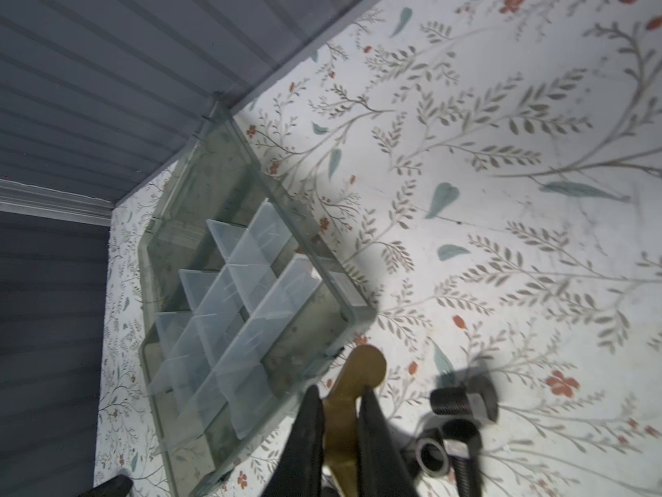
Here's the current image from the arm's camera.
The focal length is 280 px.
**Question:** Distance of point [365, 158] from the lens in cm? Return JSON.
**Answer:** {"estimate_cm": 26.4}

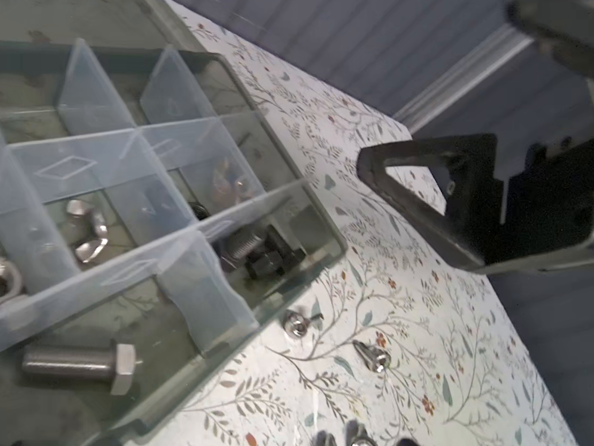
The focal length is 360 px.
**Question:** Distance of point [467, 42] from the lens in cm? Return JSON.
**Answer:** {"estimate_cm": 75.5}

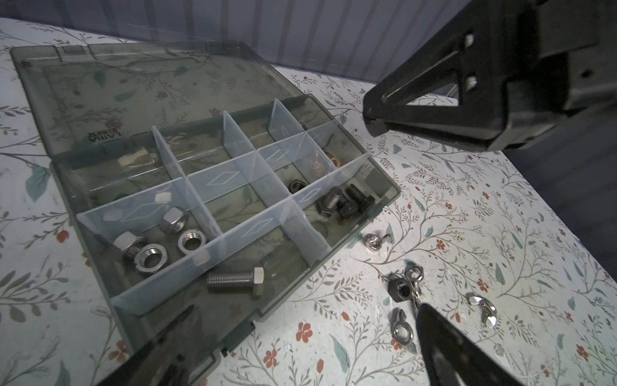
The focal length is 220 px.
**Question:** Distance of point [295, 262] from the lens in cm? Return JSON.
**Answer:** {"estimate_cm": 23.8}

